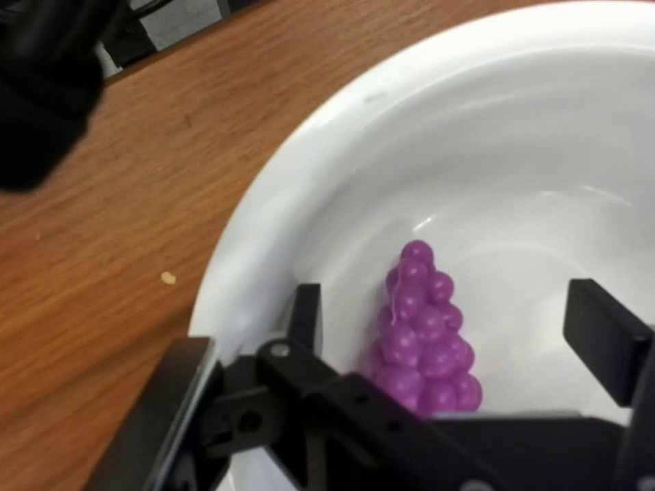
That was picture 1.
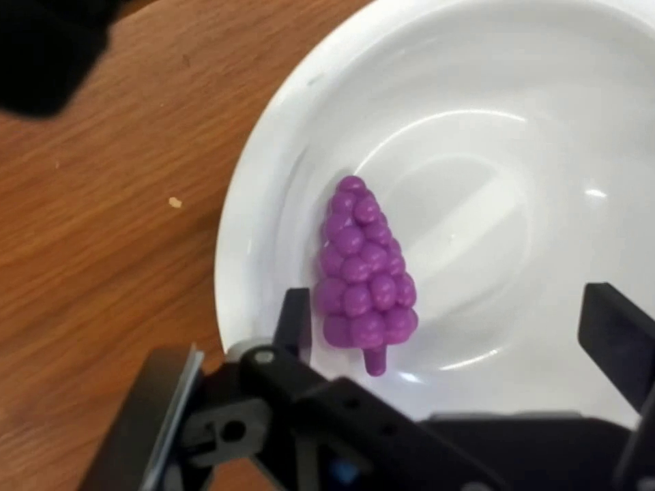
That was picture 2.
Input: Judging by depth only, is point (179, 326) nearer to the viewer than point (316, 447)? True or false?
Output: false
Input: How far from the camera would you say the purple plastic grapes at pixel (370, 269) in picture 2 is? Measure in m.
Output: 0.209
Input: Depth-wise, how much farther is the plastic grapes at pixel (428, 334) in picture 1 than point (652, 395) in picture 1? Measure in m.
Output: 0.092
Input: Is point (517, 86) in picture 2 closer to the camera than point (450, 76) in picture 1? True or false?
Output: false
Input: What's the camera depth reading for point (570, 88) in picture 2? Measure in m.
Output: 0.205
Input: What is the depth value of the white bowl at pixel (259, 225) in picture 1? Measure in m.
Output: 0.149
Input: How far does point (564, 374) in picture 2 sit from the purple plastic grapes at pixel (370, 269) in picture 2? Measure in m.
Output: 0.132
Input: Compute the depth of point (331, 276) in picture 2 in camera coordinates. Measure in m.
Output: 0.217
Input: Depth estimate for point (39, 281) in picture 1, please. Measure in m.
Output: 0.193
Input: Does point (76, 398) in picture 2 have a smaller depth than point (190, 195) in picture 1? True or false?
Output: false
